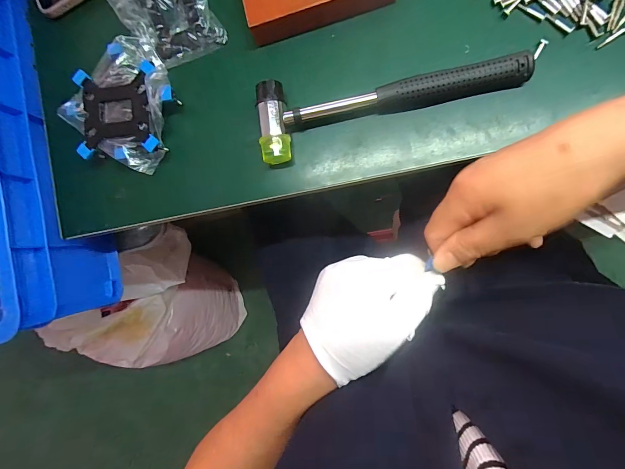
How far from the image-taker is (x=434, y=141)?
0.994ft

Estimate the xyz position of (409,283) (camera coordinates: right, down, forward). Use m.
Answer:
(0.076, 0.038, 0.256)

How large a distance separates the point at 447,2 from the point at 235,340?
1.09 meters

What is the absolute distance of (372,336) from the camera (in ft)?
0.80

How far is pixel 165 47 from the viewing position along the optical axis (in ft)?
1.10

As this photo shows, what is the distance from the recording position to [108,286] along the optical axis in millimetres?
427

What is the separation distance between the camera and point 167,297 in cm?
79.9

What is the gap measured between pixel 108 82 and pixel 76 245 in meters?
0.19

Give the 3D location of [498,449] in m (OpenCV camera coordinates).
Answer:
(0.087, 0.101, 0.153)

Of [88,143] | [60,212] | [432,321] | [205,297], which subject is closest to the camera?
[432,321]

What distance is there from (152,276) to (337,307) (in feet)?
1.97

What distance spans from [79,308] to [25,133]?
0.20 meters

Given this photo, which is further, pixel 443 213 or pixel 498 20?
pixel 498 20

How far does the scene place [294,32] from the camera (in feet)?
1.01

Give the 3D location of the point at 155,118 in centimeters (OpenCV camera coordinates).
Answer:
(-15.5, -11.4, 32.2)

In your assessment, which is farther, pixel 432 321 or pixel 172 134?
pixel 172 134

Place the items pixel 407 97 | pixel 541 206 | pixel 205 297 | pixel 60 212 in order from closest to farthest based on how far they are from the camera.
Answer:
pixel 541 206 < pixel 407 97 < pixel 60 212 < pixel 205 297

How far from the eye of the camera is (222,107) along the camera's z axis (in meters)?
0.36

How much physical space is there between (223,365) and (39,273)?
88.1 cm

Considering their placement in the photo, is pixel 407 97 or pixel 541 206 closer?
pixel 541 206

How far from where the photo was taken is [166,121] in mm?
343

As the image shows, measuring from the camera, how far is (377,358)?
0.24 meters

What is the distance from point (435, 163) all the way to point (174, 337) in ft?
2.58
